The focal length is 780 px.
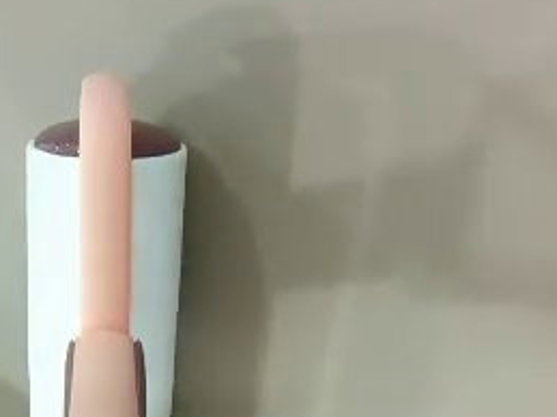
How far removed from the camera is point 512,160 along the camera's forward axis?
184mm

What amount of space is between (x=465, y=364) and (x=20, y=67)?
17.6cm

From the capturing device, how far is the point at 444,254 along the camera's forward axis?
0.196 m

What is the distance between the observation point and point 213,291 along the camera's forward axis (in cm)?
23.3

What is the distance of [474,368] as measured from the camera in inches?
7.69

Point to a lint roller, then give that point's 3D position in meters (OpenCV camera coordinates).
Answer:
(52, 278), at (-0.057, 0.017, 0.190)

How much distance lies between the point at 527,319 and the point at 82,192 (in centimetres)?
11.1

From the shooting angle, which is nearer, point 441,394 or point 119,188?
point 119,188

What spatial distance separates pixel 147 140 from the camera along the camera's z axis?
20.5cm

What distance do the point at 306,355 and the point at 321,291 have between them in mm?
20

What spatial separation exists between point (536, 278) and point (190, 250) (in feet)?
0.340

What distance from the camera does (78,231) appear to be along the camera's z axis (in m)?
0.182

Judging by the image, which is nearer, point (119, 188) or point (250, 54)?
point (119, 188)

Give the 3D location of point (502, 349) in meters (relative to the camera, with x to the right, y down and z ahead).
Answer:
(0.058, 0.034, 0.191)

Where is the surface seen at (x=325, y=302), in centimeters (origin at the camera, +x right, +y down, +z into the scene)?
(1.3, 2.5, 21.5)

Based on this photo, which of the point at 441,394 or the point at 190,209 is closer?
the point at 441,394

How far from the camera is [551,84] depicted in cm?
17.6

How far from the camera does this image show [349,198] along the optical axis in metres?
0.207
